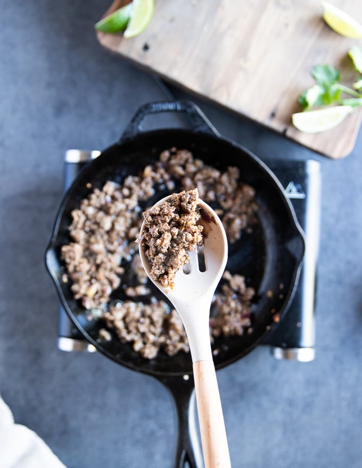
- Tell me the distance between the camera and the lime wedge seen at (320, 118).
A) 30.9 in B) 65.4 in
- A
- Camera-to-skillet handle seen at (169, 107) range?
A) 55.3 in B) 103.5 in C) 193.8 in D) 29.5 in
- D
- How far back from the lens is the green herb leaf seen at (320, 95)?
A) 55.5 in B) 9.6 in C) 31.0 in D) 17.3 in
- C
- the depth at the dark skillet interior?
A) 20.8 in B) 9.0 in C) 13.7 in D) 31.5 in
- D
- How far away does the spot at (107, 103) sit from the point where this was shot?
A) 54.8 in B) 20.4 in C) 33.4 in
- C
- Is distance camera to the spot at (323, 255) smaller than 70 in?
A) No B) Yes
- B
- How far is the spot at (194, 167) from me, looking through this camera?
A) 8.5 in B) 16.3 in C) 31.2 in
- C
